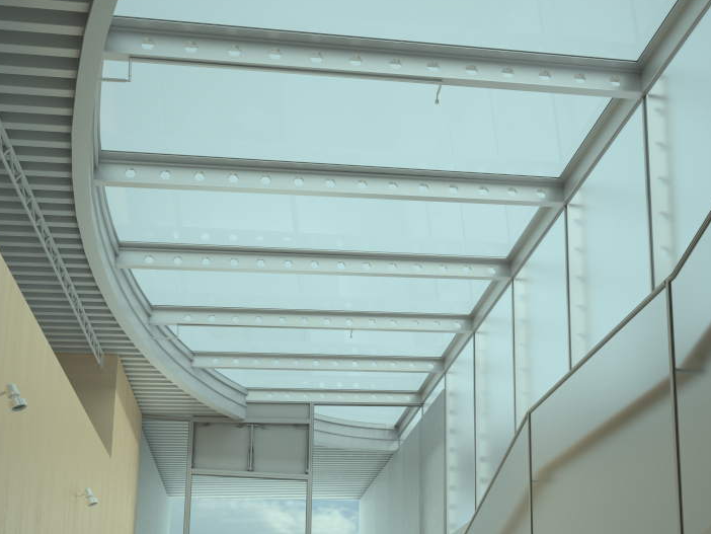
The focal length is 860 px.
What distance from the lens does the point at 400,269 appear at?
1046 centimetres

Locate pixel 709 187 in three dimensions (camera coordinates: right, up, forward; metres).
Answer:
(2.42, 0.53, 6.21)

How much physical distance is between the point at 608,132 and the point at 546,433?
4608mm

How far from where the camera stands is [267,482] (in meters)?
14.2

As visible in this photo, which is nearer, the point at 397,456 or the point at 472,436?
the point at 472,436

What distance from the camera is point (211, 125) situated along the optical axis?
816 centimetres

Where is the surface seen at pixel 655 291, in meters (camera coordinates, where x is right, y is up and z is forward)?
(1.11, -0.08, 3.24)

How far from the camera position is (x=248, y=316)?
11.8m

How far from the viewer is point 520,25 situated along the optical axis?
283 inches

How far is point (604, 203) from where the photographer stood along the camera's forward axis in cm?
809

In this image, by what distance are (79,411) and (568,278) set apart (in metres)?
5.13

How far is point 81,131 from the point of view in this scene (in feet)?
23.7

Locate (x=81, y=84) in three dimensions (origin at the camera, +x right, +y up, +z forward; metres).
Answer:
(-1.87, 1.17, 6.74)

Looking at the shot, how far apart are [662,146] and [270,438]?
921 cm

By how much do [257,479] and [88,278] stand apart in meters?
5.64

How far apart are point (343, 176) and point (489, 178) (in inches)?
56.5

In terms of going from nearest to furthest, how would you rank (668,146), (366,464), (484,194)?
(668,146) → (484,194) → (366,464)

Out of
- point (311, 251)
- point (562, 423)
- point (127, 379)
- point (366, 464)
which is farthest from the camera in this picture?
point (366, 464)

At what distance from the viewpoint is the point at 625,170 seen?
7.72 m

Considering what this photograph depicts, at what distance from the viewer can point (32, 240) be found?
8.91 metres

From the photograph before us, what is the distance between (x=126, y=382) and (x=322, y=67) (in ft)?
22.3

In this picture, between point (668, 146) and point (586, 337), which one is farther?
point (586, 337)

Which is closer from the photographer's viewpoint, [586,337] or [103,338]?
[586,337]
